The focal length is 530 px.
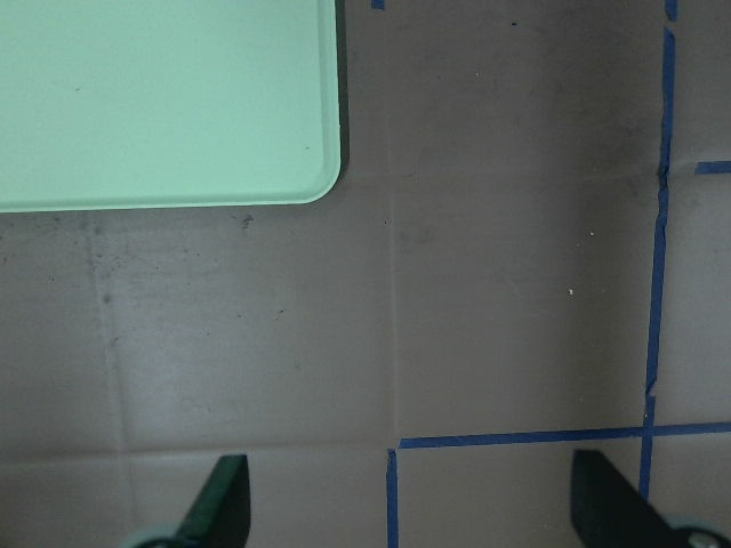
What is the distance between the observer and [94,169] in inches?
16.86

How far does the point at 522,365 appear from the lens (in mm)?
473

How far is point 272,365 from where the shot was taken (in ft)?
1.527

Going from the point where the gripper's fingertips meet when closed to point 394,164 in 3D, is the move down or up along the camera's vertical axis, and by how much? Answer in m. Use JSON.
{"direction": "up", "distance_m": 0.149}

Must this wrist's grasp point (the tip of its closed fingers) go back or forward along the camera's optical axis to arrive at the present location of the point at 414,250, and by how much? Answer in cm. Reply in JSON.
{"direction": "forward", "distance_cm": 29.0}

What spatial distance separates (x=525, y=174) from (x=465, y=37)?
12.0 cm

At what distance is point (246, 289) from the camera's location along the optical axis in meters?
0.452

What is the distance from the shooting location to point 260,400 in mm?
471

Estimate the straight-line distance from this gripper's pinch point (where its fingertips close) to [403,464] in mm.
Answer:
347

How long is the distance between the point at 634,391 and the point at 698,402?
2.48 inches

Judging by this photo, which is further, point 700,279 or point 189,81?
point 700,279

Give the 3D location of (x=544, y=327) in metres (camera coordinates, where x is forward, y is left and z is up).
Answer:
(0.467, -0.156, -0.045)

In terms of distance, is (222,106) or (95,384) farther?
(95,384)

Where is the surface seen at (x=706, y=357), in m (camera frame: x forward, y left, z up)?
(0.477, -0.307, -0.074)

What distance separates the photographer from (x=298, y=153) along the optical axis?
1.414ft

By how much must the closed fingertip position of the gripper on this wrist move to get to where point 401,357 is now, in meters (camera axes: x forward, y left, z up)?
(0.308, -0.018, -0.015)

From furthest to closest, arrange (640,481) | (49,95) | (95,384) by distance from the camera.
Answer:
(640,481) > (95,384) > (49,95)

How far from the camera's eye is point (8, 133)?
1.379 feet

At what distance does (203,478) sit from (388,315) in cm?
22.7

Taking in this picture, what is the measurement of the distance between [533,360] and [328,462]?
0.208 metres

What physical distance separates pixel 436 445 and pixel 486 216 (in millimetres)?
212

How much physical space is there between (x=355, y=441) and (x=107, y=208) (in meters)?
0.291

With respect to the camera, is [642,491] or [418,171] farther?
[642,491]

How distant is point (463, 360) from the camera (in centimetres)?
47.0

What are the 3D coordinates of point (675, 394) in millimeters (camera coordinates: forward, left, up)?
(483, -282, -108)

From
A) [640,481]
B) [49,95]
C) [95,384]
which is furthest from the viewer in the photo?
[640,481]

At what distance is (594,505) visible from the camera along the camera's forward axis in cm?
13.0
